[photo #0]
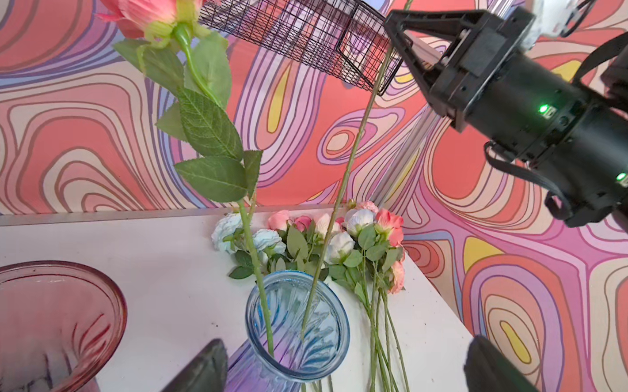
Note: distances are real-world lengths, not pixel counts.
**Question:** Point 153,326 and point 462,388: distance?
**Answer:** 0.563 meters

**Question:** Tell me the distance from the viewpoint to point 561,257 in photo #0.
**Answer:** 0.592 meters

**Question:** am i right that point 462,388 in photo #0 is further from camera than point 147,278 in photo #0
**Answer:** yes

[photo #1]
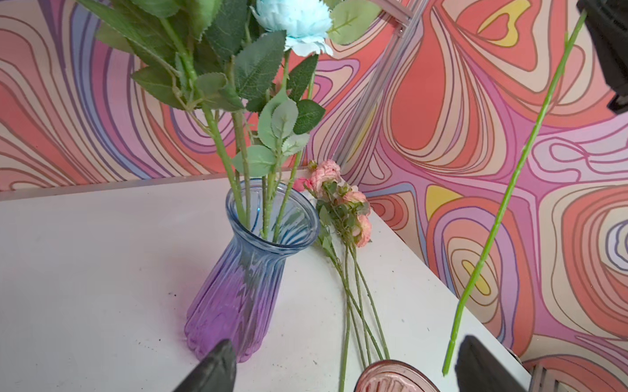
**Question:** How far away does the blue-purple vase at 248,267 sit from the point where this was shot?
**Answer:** 0.326 meters

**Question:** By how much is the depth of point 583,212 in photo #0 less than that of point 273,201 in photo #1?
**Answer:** 0.126 meters

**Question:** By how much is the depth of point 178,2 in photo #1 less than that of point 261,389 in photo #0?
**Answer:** 0.099 meters

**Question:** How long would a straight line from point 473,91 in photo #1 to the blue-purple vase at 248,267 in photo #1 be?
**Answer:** 0.652 meters

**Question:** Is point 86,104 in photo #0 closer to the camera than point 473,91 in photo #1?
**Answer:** yes

